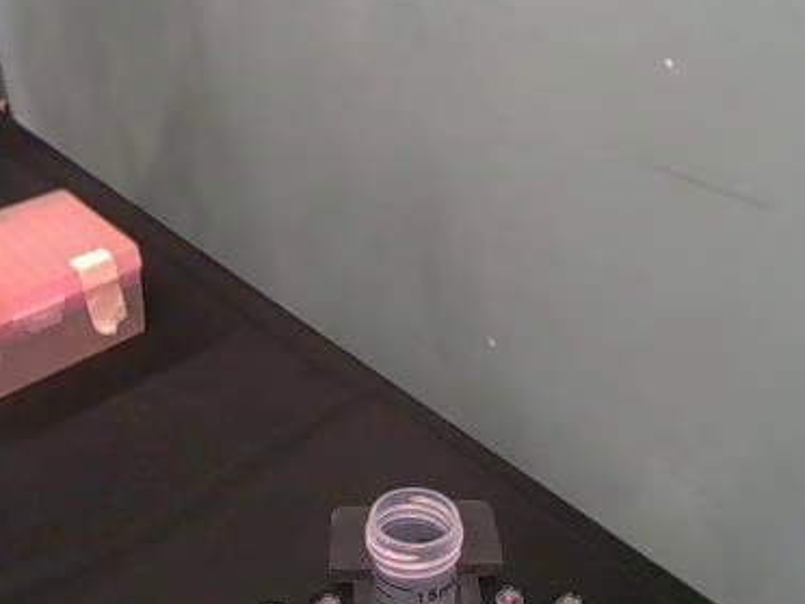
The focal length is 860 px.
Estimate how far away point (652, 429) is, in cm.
77.8
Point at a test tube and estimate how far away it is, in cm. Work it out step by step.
Location: (412, 561)
Edges: (375, 596), (453, 596)
Size in pixels = 453 - 375 = 78 px
Real size: about 1.3 cm
Depth = focal length * real size / size in pixels = 860 * 1.3 / 78 = 14.3 cm
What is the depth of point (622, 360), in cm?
77.2
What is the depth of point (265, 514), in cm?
36.7
